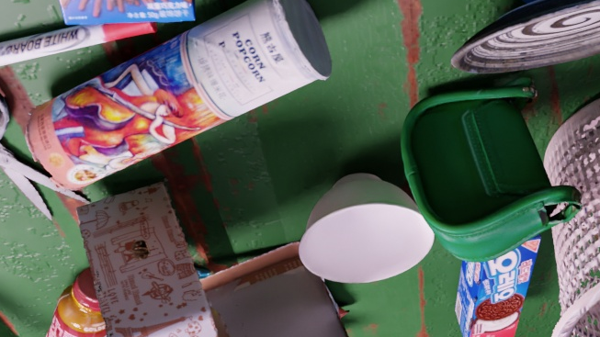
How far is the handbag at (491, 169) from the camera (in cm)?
66.3
